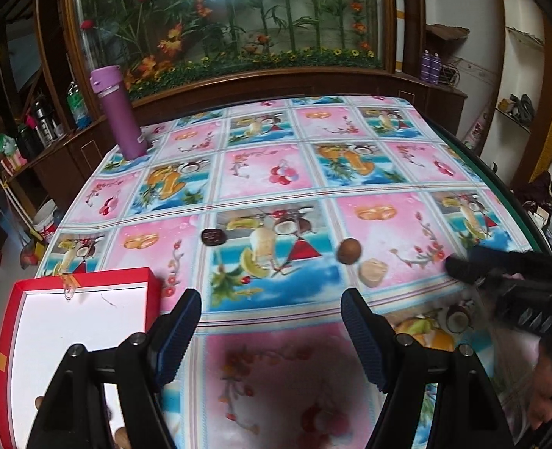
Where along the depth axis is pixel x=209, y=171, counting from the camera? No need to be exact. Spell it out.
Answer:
thirty-five centimetres
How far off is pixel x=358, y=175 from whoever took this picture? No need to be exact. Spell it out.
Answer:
thirty-one centimetres
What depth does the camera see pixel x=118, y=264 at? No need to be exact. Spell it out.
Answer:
twenty-three centimetres
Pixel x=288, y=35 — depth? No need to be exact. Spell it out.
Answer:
ninety-six centimetres
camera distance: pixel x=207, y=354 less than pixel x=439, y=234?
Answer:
yep
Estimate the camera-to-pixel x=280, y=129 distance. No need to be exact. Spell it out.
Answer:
forty-three centimetres
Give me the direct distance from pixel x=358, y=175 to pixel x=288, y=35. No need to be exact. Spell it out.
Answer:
one hundred seventeen centimetres
